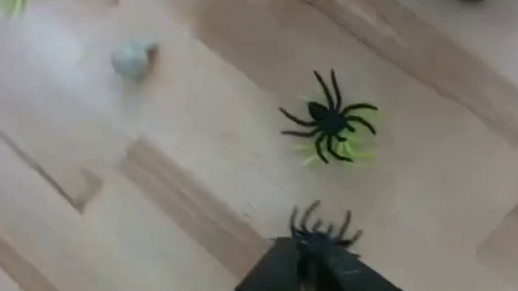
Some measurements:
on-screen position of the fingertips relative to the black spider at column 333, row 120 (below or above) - Below.
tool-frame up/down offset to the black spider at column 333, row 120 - 0.03 meters up.
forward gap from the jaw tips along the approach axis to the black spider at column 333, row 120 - 0.05 meters.
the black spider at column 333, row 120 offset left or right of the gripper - 0.01 meters to the right.
